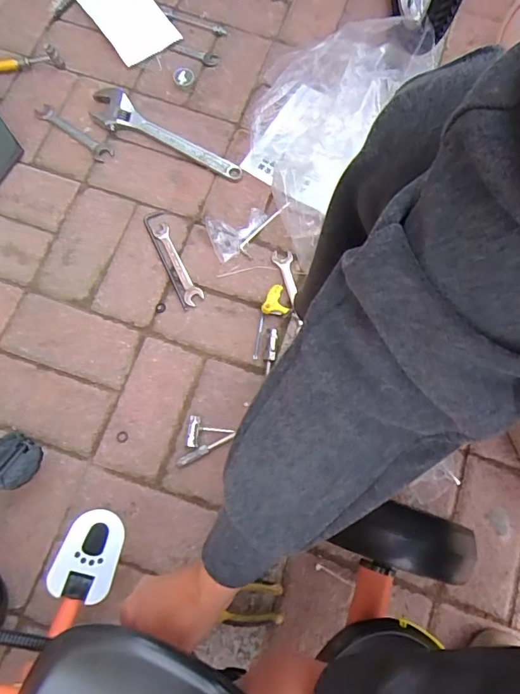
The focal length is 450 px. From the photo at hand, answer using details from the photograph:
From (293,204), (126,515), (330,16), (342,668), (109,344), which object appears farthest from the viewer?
(330,16)

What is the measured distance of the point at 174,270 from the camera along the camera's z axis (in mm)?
691

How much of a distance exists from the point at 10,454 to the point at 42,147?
1.600ft

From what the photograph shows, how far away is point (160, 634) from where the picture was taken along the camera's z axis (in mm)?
349

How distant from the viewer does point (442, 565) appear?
0.443 metres

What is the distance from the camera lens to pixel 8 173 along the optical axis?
2.294 ft

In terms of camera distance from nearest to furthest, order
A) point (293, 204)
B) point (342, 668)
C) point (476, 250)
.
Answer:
point (476, 250) < point (342, 668) < point (293, 204)

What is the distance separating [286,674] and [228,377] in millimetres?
376

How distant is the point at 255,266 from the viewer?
2.298 ft

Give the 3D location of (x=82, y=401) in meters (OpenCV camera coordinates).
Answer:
(-0.252, 0.078, 0.633)

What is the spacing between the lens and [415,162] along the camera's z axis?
23.5 cm

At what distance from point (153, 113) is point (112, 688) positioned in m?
0.765

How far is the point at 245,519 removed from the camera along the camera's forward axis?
0.309 metres

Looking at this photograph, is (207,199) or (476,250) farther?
(207,199)

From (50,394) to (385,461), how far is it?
1.683 feet

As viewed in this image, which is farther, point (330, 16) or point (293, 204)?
point (330, 16)

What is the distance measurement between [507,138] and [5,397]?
662 mm

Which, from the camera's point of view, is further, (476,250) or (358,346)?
(358,346)

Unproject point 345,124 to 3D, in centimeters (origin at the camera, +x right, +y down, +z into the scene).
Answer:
(11.4, -29.5, 59.2)

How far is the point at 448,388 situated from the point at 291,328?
0.467 meters

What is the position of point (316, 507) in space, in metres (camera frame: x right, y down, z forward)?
(0.037, 0.105, 0.293)

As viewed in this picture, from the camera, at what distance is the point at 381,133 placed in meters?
0.253

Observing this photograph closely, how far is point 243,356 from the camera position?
2.192 feet
